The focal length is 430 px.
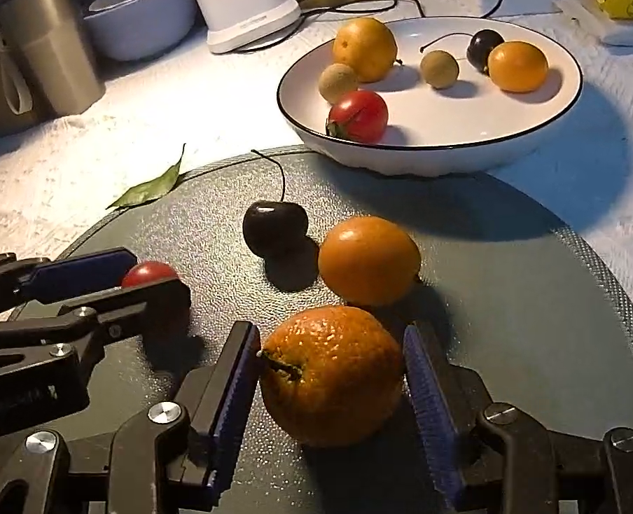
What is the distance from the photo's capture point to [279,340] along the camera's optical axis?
119 mm

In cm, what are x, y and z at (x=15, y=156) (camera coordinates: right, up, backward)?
(-31.9, 9.7, -36.5)

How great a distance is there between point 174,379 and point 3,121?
43.3cm

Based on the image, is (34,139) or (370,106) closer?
(370,106)

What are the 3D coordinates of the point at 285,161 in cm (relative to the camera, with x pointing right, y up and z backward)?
(-1.8, 5.4, -24.1)

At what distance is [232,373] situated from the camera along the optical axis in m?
0.096

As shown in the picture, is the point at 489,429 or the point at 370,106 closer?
the point at 489,429

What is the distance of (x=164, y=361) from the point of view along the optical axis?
0.173m

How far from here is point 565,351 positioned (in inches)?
5.18

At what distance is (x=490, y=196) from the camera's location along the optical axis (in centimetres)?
18.7

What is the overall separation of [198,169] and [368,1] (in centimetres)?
30.1

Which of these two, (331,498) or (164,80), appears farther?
(164,80)

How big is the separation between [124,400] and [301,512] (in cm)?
8.9

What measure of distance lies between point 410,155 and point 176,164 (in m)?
0.160

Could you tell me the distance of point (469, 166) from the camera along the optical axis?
6.98 inches

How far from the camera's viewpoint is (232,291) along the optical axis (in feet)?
0.620

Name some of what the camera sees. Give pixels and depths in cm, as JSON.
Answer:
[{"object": "smaller orange", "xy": [370, 260], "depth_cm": 14.5}, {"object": "dark cherry", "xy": [275, 226], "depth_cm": 17.9}, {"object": "rough-skinned orange", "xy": [331, 377], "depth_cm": 11.0}, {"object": "white plate", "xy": [478, 160], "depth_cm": 17.2}]

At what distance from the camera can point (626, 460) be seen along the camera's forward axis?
5.8 cm
